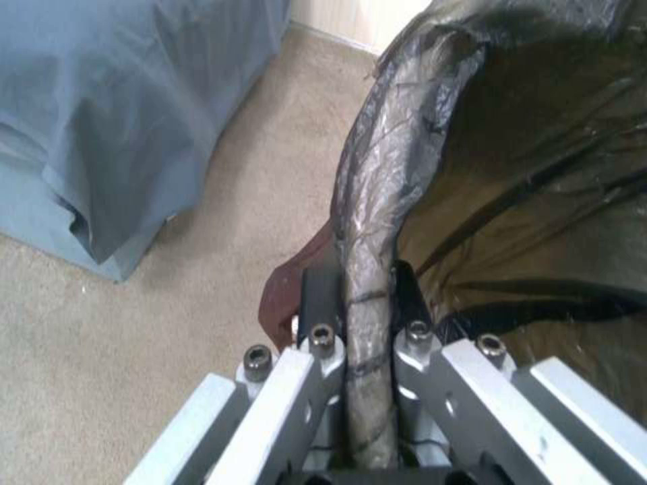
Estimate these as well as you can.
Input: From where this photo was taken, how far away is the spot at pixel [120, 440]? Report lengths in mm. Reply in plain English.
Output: In this image, the depth of the spot at pixel [120, 440] is roughly 365 mm.
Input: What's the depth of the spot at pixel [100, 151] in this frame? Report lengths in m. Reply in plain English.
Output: The z-distance from the camera to the spot at pixel [100, 151] is 0.305 m.
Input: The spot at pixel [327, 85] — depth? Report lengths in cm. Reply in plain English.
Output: The range from the camera to the spot at pixel [327, 85] is 81.3 cm.
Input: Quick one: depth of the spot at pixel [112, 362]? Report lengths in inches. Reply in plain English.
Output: From the lens, the spot at pixel [112, 362] is about 15.9 in away.
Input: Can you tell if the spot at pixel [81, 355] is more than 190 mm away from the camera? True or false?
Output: true
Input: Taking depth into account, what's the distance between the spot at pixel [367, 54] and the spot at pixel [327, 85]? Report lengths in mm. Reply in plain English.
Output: From the spot at pixel [367, 54] to the spot at pixel [327, 85] it is 202 mm.
